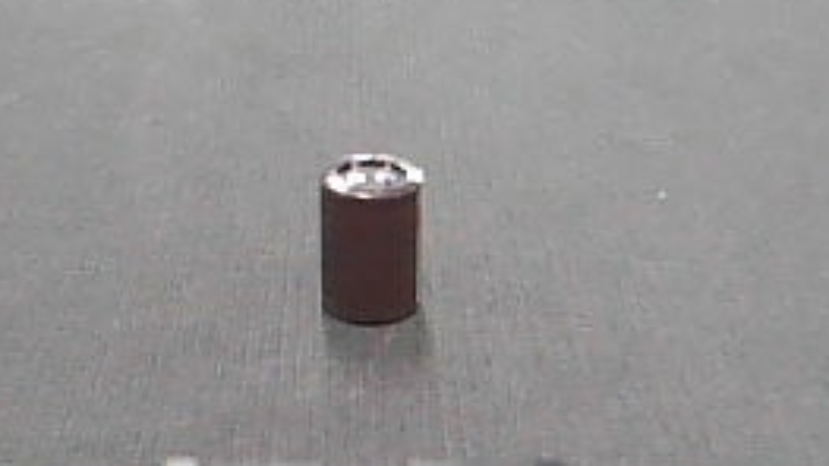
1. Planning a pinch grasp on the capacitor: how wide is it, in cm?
2.8 cm.
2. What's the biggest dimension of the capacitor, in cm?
4.9 cm.
